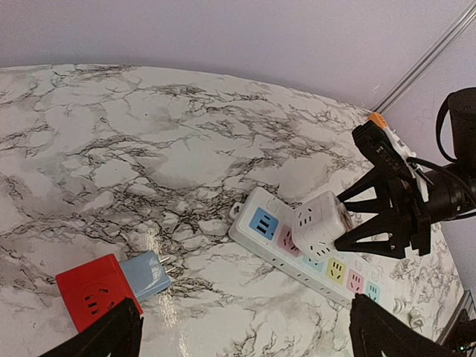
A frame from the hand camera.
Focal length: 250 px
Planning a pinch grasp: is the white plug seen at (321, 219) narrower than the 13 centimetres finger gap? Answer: yes
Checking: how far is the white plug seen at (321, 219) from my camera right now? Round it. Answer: roughly 25 centimetres
